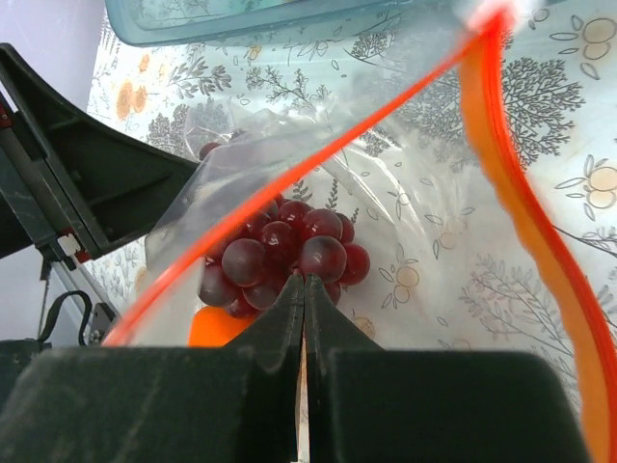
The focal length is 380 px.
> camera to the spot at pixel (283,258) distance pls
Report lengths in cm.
roughly 17.9cm
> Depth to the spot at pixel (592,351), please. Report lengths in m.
roughly 0.148m
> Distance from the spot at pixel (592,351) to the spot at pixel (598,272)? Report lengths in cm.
roughly 3.1cm
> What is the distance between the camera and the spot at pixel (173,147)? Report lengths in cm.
roughly 36.4cm
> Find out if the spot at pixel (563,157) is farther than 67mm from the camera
yep
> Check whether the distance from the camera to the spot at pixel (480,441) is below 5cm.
yep
